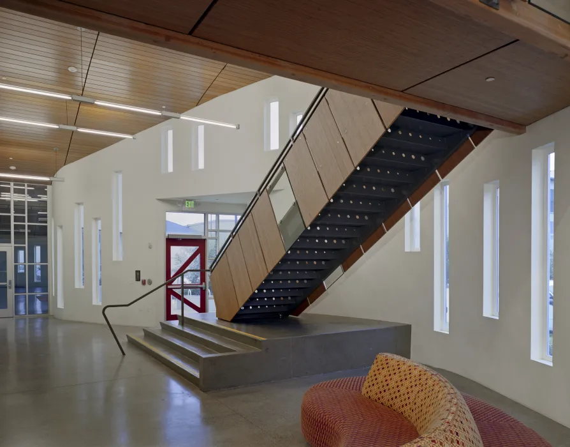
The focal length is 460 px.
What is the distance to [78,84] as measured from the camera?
9898mm

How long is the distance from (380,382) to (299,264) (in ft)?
11.3

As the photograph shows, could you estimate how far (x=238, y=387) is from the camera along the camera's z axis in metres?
6.34

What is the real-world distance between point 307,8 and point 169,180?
33.1 feet

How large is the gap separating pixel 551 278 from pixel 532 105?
2000mm

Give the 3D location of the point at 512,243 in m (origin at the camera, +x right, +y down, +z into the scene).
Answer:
(2.65, 0.23, 5.38)

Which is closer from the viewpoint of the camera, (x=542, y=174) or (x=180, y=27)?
(x=180, y=27)

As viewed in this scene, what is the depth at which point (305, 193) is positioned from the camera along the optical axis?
243 inches

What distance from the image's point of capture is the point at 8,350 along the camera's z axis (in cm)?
955

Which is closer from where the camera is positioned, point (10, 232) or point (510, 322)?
point (510, 322)

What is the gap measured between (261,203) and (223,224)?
711 centimetres

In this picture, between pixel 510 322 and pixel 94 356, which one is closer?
pixel 510 322

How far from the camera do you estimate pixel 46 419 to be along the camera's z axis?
5.26 metres

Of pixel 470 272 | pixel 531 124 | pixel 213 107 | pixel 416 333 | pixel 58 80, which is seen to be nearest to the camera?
pixel 531 124

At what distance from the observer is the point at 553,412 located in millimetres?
4715

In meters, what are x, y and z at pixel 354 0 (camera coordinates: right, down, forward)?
(0.41, -1.30, 2.69)

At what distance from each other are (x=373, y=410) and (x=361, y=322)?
14.0 ft

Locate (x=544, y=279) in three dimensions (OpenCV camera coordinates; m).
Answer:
(2.85, 0.61, 5.09)

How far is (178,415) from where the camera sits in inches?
208

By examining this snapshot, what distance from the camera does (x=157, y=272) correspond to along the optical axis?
1239 centimetres

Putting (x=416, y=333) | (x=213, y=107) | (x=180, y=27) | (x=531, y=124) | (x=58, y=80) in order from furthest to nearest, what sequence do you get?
(x=213, y=107)
(x=58, y=80)
(x=416, y=333)
(x=531, y=124)
(x=180, y=27)

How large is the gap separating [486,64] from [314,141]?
8.92 ft

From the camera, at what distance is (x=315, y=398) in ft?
13.9
